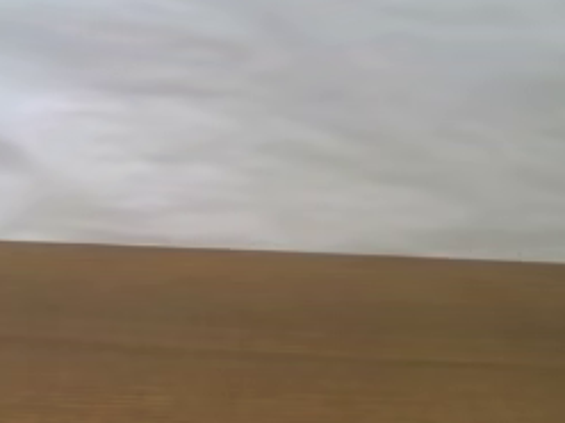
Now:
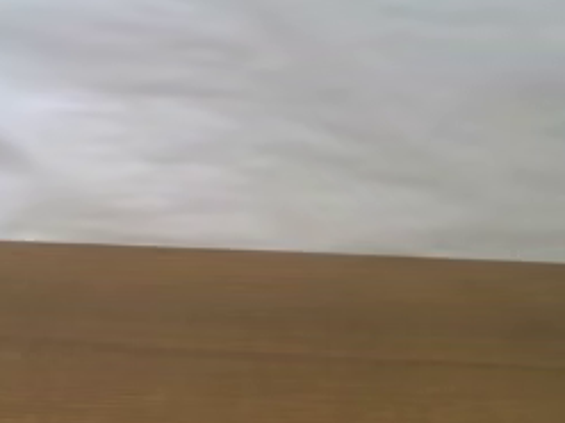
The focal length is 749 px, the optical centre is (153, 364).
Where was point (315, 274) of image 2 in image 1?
[315, 273]
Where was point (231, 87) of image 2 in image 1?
[231, 87]
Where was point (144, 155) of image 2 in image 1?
[145, 155]
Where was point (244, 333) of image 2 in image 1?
[245, 333]
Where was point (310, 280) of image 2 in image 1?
[311, 280]
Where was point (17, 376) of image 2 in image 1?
[17, 376]
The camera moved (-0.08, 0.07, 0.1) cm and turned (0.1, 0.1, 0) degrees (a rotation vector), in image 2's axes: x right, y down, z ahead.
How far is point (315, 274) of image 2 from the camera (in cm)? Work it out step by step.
Same point in image 1: (315, 273)
Lens distortion: small
With the camera's turn undone = (315, 273) rotated by (-0.1, -0.1, 0) degrees = (314, 274)
Parallax in x = 314 - 315 = -1 px, too small to triangulate
Depth by eye: about 60.3 cm
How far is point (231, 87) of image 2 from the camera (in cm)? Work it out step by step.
Same point in image 1: (231, 87)
Lens distortion: small
With the camera's turn undone = (231, 87) rotated by (-0.1, -0.1, 0) degrees = (230, 89)
Parallax in y = 89 - 87 = 2 px, too small to triangulate
Depth by eye: about 56.8 cm
